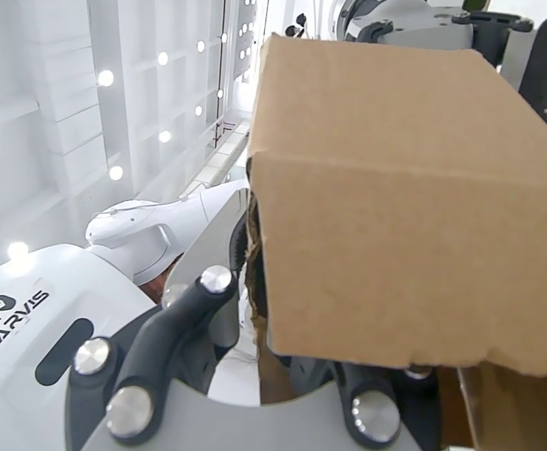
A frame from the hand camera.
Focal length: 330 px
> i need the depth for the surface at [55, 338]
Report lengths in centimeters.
About 31.3 centimeters
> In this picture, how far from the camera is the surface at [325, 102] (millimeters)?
About 77 millimeters
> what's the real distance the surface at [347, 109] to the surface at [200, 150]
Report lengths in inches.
About 280.1 inches
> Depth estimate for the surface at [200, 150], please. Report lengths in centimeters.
About 682.9 centimeters
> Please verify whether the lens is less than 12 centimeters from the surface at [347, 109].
Yes
